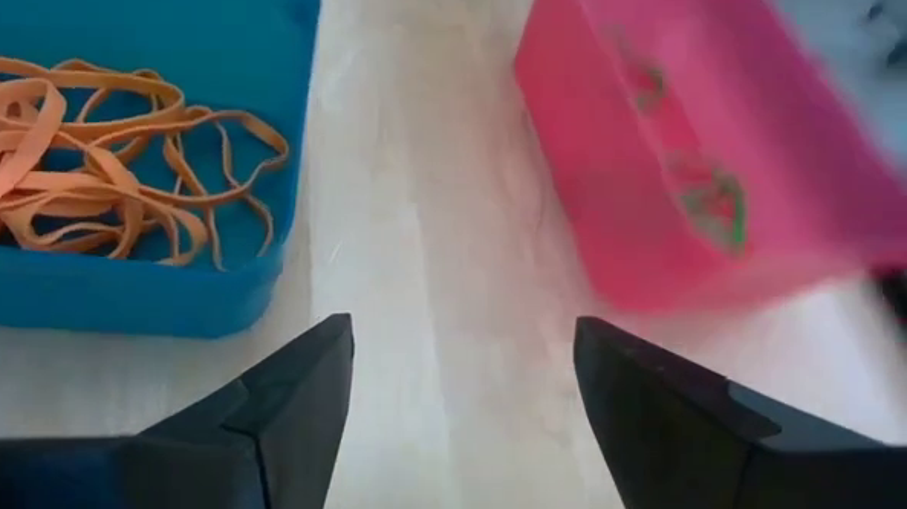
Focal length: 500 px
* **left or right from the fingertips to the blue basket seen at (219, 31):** left
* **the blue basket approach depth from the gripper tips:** 11.5 cm
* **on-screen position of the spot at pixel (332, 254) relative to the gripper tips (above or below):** above
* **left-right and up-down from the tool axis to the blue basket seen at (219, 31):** 8.9 cm to the left; 6.9 cm up
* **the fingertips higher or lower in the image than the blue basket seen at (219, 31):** lower
